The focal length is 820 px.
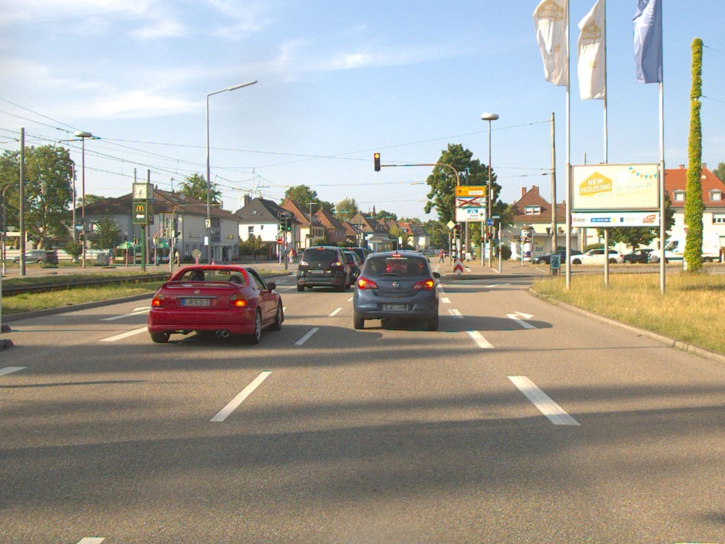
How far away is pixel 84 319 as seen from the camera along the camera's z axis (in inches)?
700

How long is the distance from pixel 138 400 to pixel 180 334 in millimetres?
4689

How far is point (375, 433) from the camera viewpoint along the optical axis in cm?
696

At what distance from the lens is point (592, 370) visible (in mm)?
10881

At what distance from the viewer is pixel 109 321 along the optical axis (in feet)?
57.0

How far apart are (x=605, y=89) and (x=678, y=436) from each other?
26537mm

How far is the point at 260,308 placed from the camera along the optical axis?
1343 cm

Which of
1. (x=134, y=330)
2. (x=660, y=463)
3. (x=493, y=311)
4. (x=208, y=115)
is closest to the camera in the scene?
(x=660, y=463)

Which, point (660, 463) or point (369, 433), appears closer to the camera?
point (660, 463)

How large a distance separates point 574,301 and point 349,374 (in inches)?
584

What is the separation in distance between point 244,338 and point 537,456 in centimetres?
727

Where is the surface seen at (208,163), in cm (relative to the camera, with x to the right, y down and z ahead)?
(-723, -488, 3886)

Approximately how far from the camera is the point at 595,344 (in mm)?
13917

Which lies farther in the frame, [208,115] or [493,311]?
[208,115]

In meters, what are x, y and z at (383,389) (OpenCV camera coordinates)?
(0.24, 1.26, 9.26)

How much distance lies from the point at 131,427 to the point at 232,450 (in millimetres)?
1240

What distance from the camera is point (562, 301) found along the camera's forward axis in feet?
80.7

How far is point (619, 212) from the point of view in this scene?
98.6 ft

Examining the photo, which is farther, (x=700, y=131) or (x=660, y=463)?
(x=700, y=131)

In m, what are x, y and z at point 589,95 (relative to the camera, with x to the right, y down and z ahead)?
(8.73, -6.44, 31.13)

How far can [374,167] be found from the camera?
5429 cm

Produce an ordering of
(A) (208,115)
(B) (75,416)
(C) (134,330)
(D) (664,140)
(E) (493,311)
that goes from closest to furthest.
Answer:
(B) (75,416), (C) (134,330), (E) (493,311), (D) (664,140), (A) (208,115)

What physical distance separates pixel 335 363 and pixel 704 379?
482 centimetres
